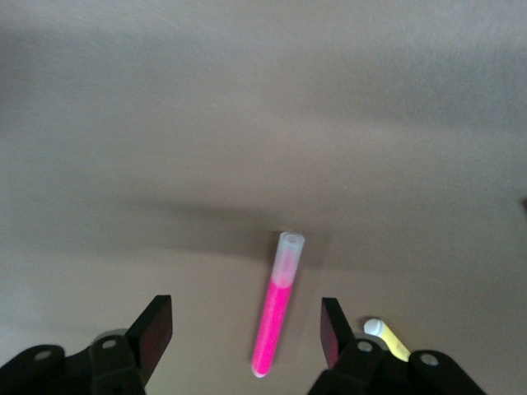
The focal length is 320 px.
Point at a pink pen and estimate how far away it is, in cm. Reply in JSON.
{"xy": [275, 317], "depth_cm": 22.6}
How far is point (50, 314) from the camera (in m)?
0.261
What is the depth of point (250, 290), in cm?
22.8
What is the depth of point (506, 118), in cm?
16.2
